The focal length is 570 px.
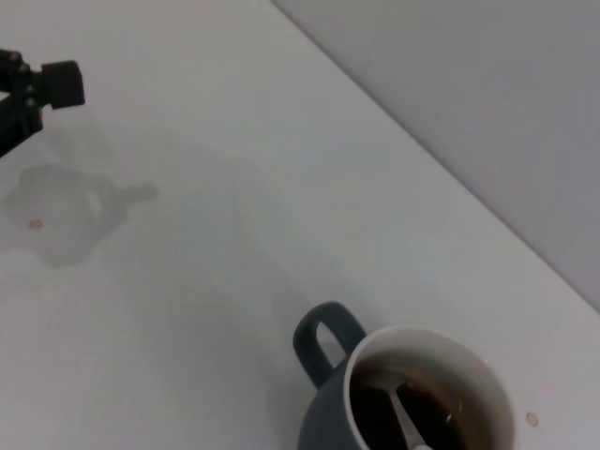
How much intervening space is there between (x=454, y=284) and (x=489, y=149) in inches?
4.23

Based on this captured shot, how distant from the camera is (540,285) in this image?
16.44 inches

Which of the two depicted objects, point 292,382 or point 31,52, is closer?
point 292,382

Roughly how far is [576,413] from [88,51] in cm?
45.2

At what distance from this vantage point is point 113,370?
30.8cm

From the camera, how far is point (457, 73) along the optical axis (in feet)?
1.390

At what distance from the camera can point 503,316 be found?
392 mm

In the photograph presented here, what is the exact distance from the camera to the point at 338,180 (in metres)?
0.443

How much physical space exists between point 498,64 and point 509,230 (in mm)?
129

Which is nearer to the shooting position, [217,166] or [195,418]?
[195,418]

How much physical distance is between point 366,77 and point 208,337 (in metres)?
0.292

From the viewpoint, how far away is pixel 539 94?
374 mm

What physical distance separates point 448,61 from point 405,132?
85 millimetres

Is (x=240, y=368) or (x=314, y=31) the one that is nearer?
(x=240, y=368)

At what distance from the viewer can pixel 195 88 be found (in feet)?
1.558

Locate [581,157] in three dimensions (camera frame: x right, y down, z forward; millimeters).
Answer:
(176, -44, 368)

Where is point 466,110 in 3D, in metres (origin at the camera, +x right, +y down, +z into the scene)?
(0.121, -0.088, 0.431)

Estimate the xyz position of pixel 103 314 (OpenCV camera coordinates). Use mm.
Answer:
(-116, 51, 327)

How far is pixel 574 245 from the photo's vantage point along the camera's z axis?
15.84 inches

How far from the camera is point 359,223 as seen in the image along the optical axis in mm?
418

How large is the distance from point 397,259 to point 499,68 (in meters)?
0.148
